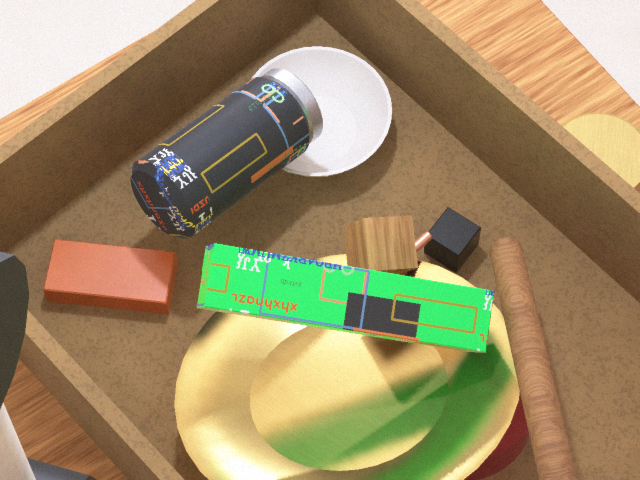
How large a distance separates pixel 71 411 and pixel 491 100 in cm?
39.9

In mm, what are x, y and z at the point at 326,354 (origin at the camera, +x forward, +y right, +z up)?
(1237, 5, -85)

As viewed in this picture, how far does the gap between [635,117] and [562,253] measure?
14.6cm

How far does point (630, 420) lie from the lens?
126.2 centimetres

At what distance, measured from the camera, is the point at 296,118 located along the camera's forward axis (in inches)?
50.25

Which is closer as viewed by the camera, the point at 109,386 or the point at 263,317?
the point at 263,317

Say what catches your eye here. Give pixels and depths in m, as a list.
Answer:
- cube (452,240): 1.298 m
- plate (341,400): 1.204 m

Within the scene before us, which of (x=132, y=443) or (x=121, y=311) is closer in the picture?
(x=132, y=443)

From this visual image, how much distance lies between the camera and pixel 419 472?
3.740 ft

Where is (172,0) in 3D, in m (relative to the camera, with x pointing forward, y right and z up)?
(2.535, -0.225, 0.366)

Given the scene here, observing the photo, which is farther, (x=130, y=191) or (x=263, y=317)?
(x=130, y=191)

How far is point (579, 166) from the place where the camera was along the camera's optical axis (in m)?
1.237

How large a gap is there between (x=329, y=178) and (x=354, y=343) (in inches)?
6.93

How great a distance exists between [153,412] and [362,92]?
1.053 ft

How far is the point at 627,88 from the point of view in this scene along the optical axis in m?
2.453

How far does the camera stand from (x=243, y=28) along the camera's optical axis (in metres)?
1.361

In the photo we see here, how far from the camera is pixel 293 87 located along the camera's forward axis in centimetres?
128.5

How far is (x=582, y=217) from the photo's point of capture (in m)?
1.287
